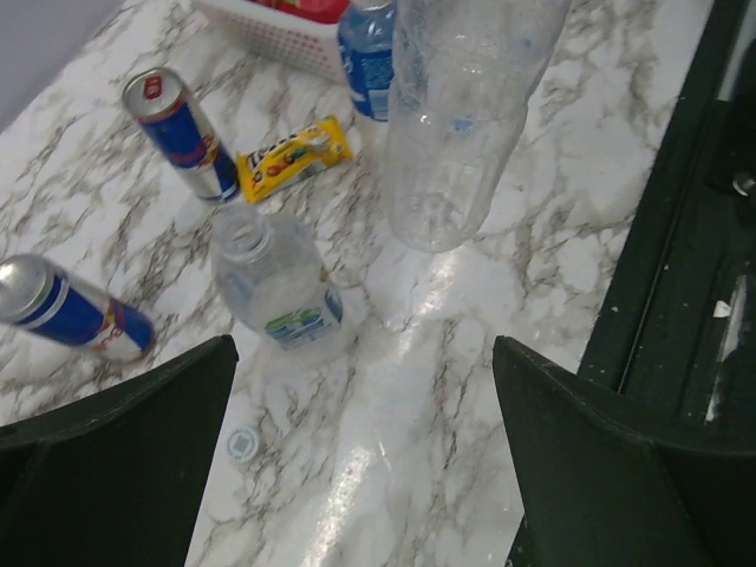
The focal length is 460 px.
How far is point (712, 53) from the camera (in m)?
0.497
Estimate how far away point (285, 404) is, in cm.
40.0
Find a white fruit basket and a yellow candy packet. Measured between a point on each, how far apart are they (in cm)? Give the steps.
White fruit basket: pixel (305, 44), depth ≈ 47.2 cm
Yellow candy packet: pixel (268, 170), depth ≈ 46.3 cm
Difference in the image plane ≈ 13.7 cm
Depth difference = 47.2 - 46.3 = 0.9 cm
Total distance = sqrt(difference in the image plane^2 + depth difference^2) = sqrt(13.7^2 + 0.9^2) = 13.7 cm
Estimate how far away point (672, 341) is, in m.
0.388
